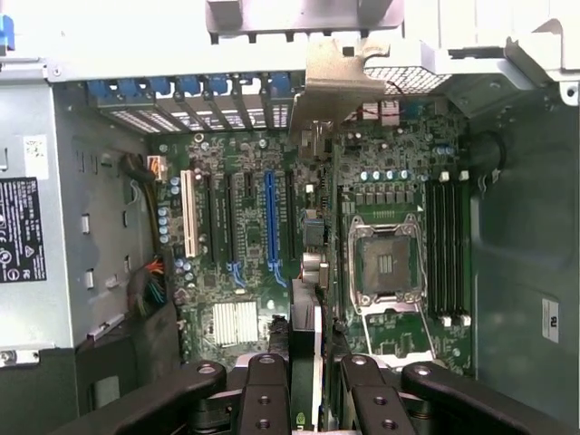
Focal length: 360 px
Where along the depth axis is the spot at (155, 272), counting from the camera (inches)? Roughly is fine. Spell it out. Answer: Thirteen inches
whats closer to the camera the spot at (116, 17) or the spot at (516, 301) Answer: The spot at (516, 301)
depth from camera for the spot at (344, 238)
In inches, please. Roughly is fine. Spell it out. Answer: Fourteen inches
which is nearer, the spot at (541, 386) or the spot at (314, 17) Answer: The spot at (541, 386)
